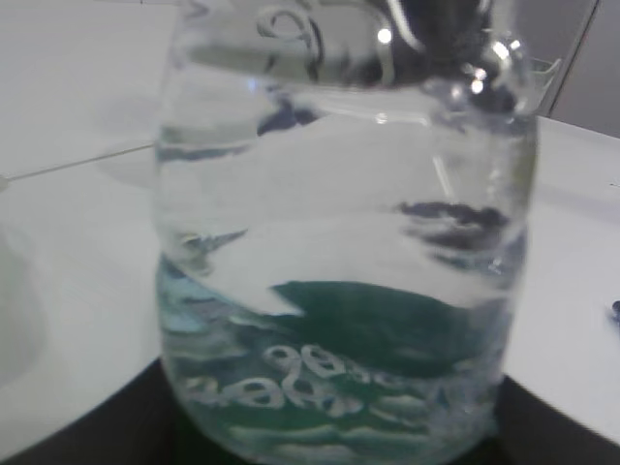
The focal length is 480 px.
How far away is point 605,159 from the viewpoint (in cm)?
44.0

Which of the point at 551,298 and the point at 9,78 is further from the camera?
the point at 9,78

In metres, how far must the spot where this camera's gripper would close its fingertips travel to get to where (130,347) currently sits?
0.073

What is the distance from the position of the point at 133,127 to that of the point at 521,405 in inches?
11.32

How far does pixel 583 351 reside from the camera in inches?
7.79

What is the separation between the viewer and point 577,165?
41.2 cm

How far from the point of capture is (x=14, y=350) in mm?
149

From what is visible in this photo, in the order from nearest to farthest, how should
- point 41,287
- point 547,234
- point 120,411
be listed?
point 120,411, point 41,287, point 547,234

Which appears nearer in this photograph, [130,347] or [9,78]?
[130,347]

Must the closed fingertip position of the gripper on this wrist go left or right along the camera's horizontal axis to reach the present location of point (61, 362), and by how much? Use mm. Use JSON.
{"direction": "left", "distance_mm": 79}

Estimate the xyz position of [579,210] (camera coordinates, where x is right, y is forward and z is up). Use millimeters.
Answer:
(181, 323, 4)

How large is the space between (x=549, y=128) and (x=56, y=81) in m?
0.462

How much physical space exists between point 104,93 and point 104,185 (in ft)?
0.451

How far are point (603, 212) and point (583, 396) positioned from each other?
19.3 cm

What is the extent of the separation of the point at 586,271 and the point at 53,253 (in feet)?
0.841

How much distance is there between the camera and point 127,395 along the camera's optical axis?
0.079 metres

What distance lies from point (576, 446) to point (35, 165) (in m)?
0.259

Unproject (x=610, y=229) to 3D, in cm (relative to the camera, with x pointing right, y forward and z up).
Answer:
(19.1, 30.5, -0.8)

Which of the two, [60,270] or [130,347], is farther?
[60,270]

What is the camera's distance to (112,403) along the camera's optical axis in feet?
0.253

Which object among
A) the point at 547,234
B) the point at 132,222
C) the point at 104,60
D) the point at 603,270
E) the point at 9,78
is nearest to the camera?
the point at 132,222

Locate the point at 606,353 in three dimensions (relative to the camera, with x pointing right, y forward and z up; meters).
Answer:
(0.123, 0.199, -0.057)

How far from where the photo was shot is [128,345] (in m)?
0.159

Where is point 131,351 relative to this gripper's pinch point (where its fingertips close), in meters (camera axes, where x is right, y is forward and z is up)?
(-0.061, 0.036, -0.012)

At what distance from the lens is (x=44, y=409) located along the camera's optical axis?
0.440 ft

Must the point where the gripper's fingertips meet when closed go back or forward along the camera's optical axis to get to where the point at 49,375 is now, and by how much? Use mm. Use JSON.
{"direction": "forward", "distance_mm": 23}

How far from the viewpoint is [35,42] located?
1.385ft
